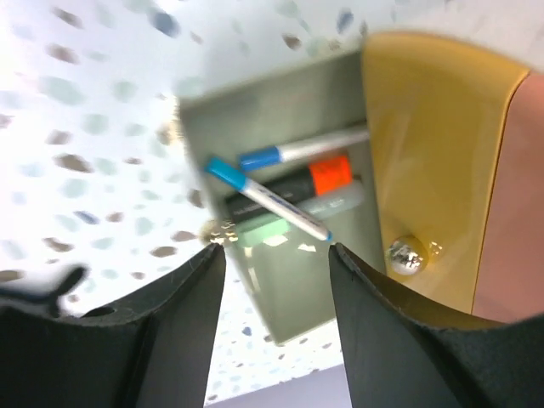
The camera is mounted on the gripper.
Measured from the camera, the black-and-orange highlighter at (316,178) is 26.8 centimetres away.
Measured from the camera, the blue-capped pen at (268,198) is 25.1 centimetres away.
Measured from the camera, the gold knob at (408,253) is 18.7 centimetres away.
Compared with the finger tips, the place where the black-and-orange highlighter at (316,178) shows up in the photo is higher.
